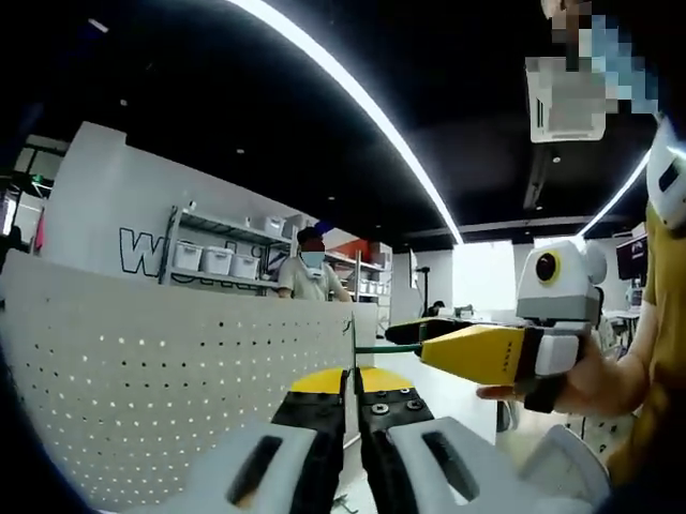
Which is further into the scene, the spot at pixel 466,289 or the spot at pixel 237,229?
=> The spot at pixel 466,289.
Tell me if the spot at pixel 444,254 is farther away than the spot at pixel 426,140.
=> Yes.
depth check: the spot at pixel 239,328 vs the spot at pixel 190,259, which is farther
=> The spot at pixel 190,259.
how far away is the spot at pixel 221,252 from the camera in this shot
No need to be exact.
=> 2.0 meters.
What's the straight distance from the spot at pixel 221,252 over to the spot at pixel 466,289? No need to be exact.
=> 5.2 meters.
